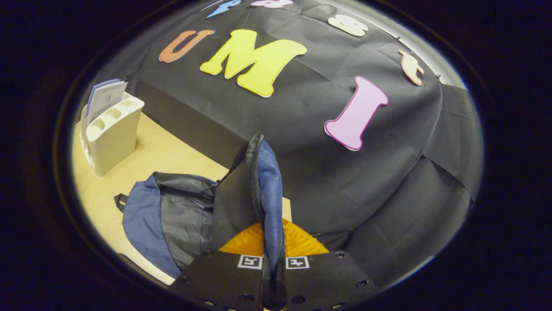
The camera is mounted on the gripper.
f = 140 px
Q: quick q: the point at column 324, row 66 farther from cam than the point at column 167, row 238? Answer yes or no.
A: yes
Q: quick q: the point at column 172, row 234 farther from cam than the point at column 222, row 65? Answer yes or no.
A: no
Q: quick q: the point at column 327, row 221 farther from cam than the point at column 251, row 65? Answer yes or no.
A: yes
